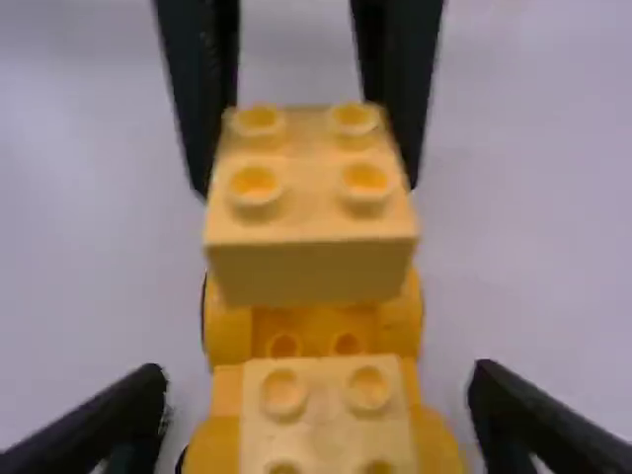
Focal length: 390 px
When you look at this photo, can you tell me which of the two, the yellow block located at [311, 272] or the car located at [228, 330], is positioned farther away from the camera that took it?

car

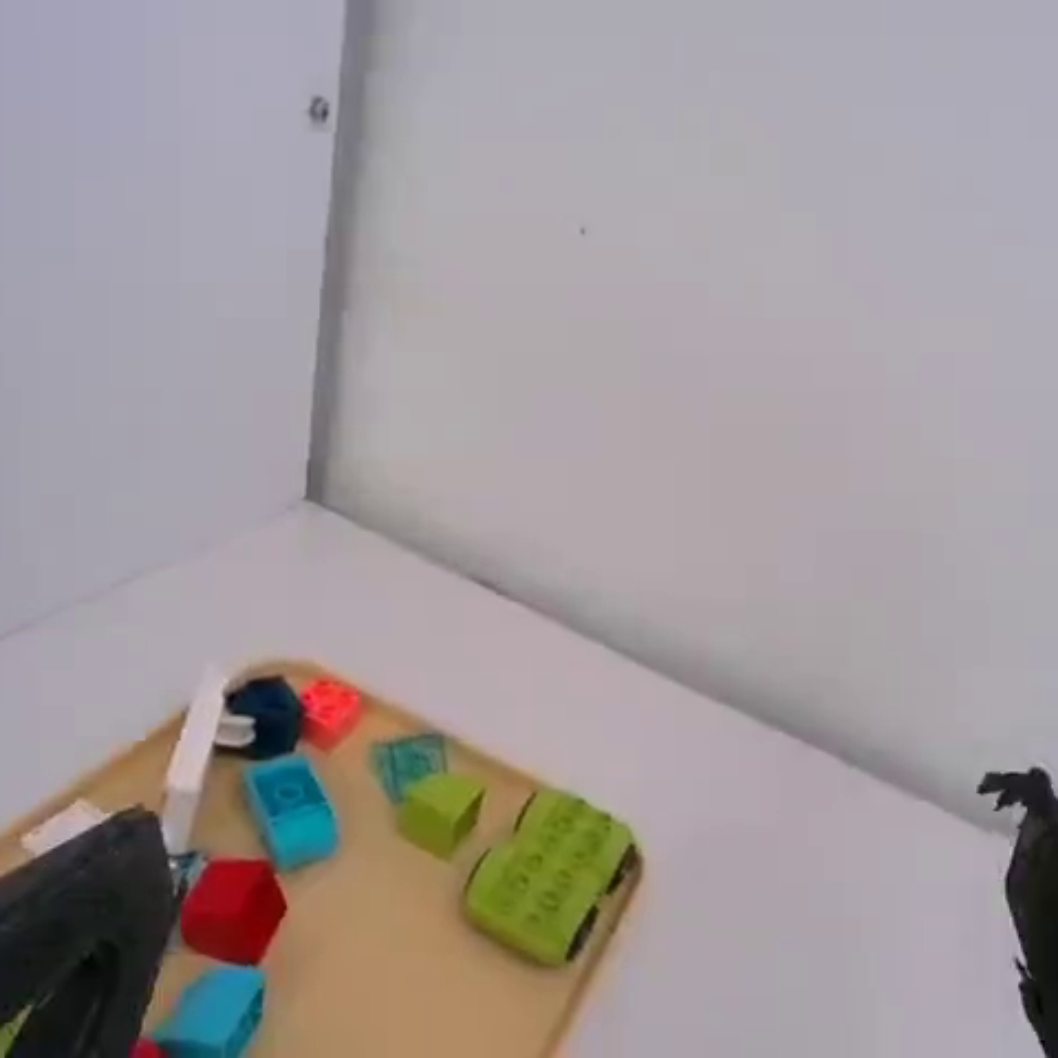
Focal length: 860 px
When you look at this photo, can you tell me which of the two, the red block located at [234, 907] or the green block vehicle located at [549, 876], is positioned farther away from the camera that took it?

green block vehicle

